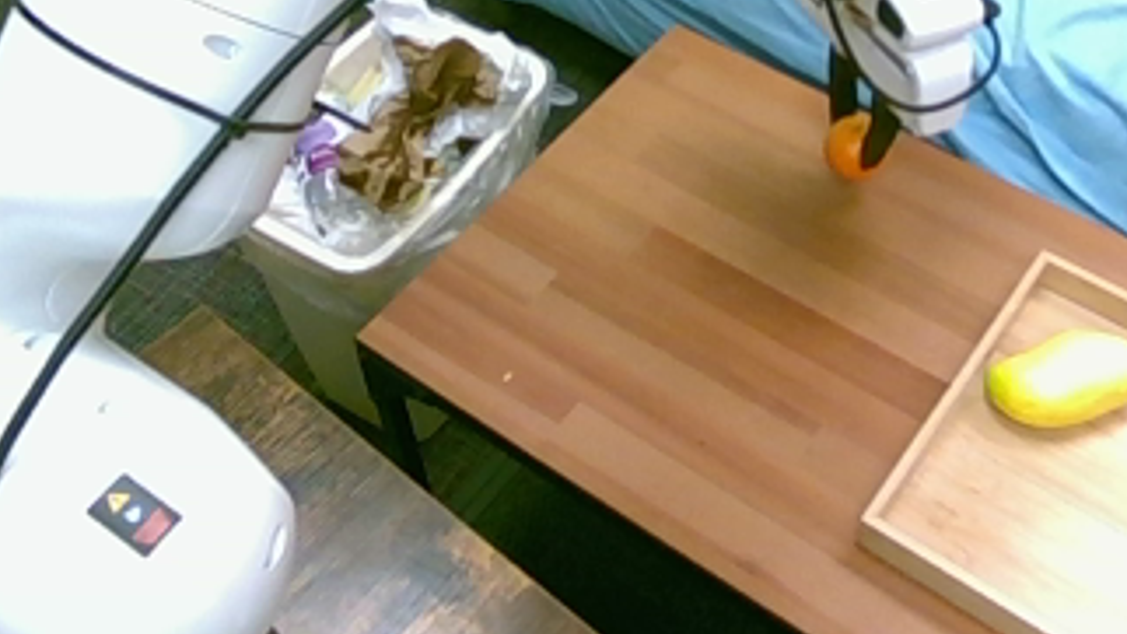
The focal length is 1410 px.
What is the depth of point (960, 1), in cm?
101.6
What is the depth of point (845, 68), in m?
1.155
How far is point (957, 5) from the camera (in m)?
1.014
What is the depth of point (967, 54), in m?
1.027
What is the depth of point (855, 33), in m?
1.104
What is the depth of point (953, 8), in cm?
101.1
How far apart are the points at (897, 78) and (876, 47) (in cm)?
3.3
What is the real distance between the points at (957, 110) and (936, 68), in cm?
4.8
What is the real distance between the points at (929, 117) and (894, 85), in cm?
4.3
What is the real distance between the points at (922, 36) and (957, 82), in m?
0.054
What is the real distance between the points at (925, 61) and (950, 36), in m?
0.025
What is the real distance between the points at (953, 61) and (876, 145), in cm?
14.5
